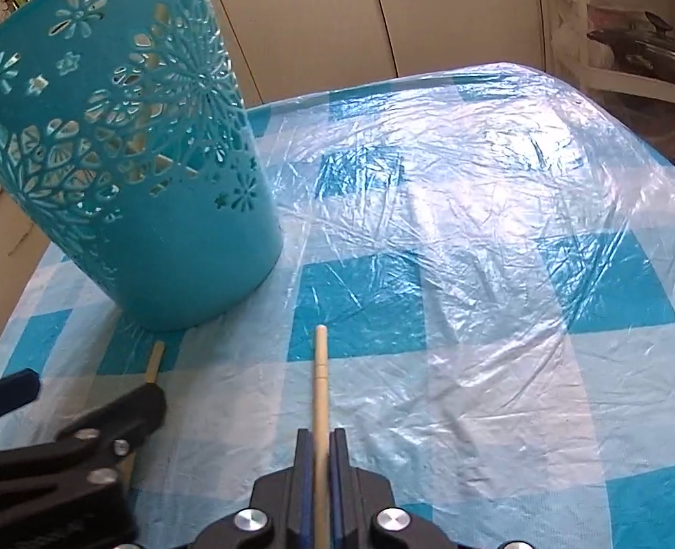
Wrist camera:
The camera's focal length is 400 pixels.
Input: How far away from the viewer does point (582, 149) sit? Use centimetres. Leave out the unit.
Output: 21.2
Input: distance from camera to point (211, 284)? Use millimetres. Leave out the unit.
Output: 171
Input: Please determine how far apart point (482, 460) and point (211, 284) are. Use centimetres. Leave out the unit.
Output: 13.1
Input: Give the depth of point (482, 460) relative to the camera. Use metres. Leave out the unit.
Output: 0.107
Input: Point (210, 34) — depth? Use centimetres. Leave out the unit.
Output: 13.0
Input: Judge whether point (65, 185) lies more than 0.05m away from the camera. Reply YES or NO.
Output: YES
